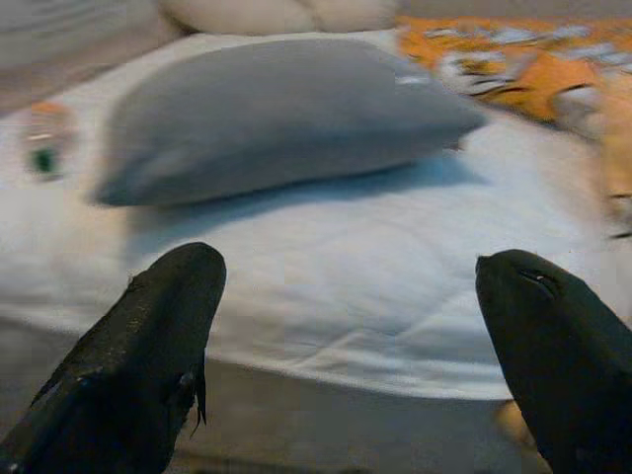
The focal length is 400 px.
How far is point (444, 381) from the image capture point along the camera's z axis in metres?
0.357

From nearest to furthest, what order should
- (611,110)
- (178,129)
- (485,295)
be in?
(485,295) → (178,129) → (611,110)

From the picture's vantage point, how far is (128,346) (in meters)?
0.061

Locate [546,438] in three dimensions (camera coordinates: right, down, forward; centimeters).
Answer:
(4.1, 3.6, 7.2)

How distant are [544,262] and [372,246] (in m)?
0.300

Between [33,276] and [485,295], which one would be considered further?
[33,276]

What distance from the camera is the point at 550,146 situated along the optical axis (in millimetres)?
522

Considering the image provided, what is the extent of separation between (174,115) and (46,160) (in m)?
0.242

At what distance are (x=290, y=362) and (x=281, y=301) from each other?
0.057 metres

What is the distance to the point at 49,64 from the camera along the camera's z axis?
0.839m

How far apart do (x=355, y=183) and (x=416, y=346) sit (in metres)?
0.194

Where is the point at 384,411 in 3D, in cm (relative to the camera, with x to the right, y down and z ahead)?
(6.5, 17.0, 39.5)

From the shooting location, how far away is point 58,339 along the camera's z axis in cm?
41.6

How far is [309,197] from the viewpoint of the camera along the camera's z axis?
1.435ft

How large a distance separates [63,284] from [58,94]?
0.599 meters

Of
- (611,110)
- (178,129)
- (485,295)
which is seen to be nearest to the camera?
(485,295)

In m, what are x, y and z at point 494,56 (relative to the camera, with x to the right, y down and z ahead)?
(0.380, -0.396, 0.861)

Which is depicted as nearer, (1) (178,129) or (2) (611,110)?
(1) (178,129)

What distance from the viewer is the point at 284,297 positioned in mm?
366

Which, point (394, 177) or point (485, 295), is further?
point (394, 177)

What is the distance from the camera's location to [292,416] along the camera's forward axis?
1.399 feet

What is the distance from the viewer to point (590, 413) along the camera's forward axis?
62 millimetres

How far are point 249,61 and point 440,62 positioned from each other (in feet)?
1.480
